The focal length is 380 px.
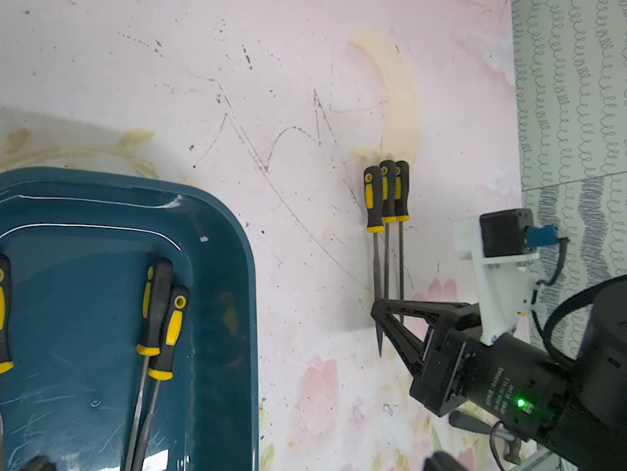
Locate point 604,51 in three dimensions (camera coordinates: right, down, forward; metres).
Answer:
(0.432, -0.260, 0.704)

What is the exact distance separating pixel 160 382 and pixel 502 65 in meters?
0.68

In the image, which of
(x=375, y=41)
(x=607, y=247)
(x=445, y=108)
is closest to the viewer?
(x=375, y=41)

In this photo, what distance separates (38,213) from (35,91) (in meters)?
0.07

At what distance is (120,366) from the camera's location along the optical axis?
231 mm

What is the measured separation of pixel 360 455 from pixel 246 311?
23.9 centimetres

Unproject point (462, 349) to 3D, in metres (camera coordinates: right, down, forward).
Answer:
(0.103, 0.078, 0.296)

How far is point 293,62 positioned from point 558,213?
0.57m

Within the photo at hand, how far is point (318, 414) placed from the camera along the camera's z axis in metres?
0.35

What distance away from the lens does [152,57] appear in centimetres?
27.2

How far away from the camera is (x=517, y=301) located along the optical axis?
1.081 feet

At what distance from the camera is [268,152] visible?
340mm

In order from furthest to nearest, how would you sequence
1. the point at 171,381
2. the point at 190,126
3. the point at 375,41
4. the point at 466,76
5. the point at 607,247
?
the point at 607,247
the point at 466,76
the point at 375,41
the point at 190,126
the point at 171,381

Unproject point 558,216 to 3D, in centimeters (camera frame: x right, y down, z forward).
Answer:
(39.5, -2.6, 73.5)

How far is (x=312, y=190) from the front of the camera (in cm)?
37.4

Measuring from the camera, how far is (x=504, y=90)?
2.242ft

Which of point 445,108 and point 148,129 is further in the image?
point 445,108

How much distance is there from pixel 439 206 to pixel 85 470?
0.46 m

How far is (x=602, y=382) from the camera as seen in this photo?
234mm

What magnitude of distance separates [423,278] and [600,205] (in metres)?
0.38

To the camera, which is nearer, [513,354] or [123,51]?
[123,51]

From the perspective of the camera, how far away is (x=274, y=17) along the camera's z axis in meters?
0.36

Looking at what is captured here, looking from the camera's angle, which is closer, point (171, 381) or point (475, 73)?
point (171, 381)
